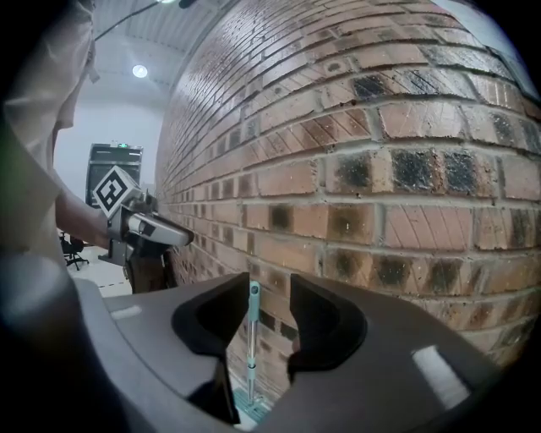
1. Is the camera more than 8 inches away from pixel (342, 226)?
No
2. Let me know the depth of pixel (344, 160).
Its depth is about 5.6 inches.
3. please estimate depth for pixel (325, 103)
5.7 inches or so.
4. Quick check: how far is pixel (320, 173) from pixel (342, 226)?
Approximately 2.9 inches.
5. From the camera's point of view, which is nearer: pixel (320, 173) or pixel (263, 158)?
Looks like pixel (320, 173).
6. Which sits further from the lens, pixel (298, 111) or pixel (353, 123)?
It's pixel (298, 111).
